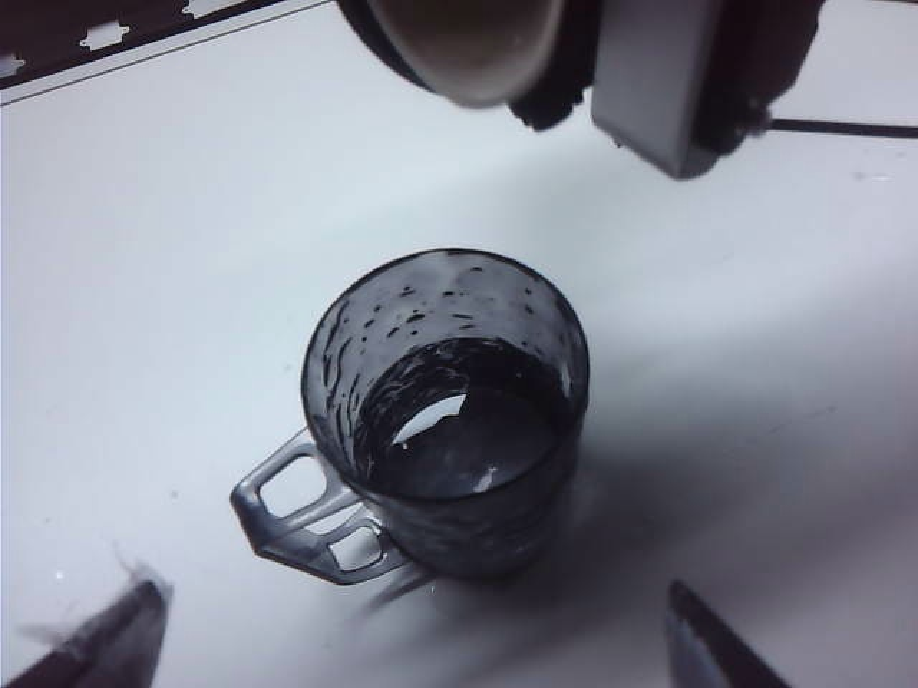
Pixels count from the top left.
How much does the wrist need to advance for the fingertips to be even with the cup at (448, 364), in millimetres? Digits only. 139
